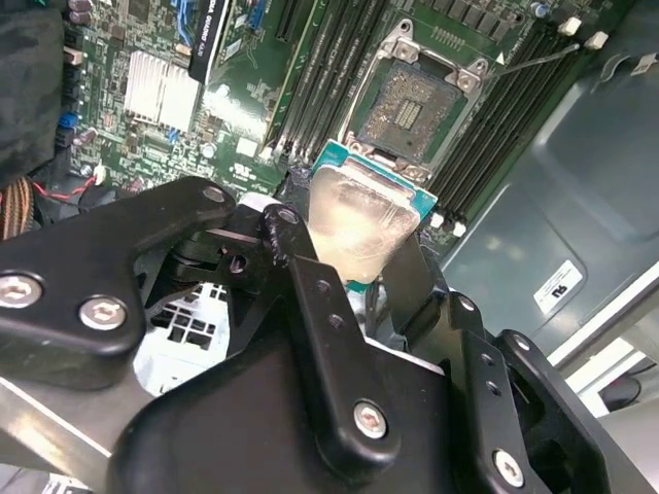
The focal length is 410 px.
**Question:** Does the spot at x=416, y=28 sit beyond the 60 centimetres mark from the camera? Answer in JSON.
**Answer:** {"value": false}

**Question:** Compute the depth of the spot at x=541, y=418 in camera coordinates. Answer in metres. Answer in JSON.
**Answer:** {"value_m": 0.097}

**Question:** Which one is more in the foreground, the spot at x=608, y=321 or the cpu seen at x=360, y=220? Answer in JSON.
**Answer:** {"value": "cpu seen at x=360, y=220"}

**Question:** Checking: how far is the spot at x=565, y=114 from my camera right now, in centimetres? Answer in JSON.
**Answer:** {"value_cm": 27.3}

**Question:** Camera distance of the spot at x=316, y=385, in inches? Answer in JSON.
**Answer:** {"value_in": 2.6}

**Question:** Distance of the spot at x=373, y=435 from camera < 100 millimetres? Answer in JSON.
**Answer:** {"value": true}

